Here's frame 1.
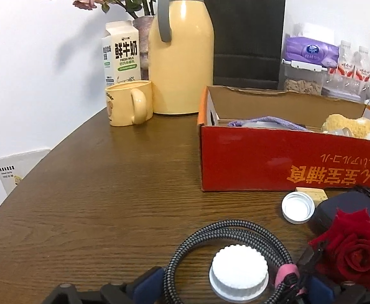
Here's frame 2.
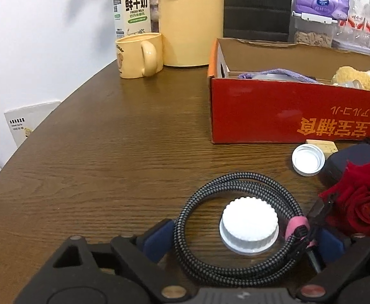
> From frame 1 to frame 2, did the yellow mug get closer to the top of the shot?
Yes.
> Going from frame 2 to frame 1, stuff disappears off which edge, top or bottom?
Bottom.
